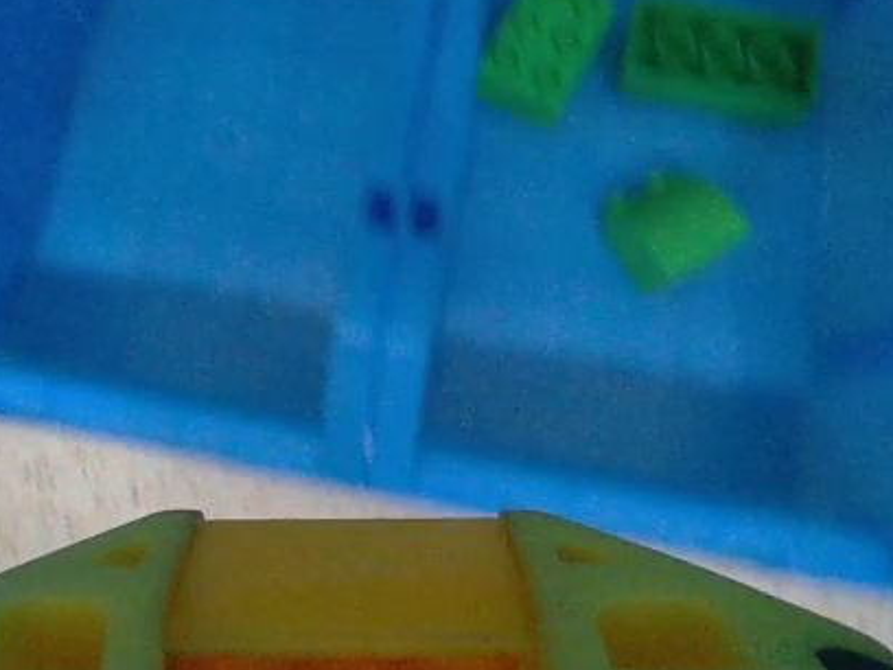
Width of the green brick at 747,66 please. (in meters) About 0.03 metres.
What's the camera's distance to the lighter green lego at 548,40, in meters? About 0.30 metres.
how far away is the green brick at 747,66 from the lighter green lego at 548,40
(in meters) About 0.07 metres.
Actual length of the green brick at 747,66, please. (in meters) About 0.06 metres.
